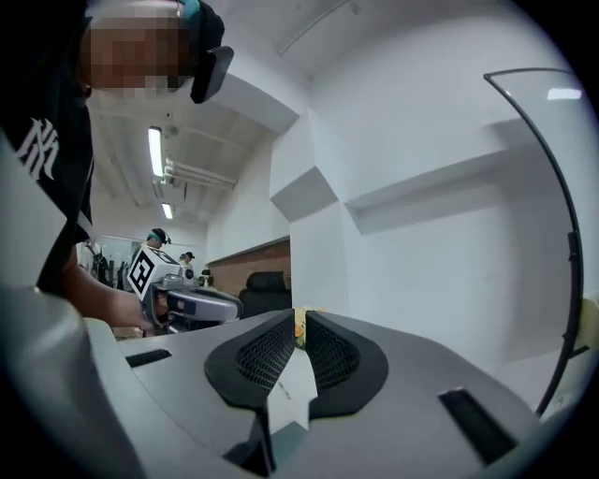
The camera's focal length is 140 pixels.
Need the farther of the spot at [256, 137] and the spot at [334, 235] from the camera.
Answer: the spot at [256, 137]
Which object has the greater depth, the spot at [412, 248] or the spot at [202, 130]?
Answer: the spot at [202, 130]
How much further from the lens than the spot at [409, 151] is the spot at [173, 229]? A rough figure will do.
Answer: 2425 mm
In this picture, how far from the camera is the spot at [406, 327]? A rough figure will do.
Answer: 411 mm
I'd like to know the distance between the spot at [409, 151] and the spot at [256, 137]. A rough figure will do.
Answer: 1662 mm
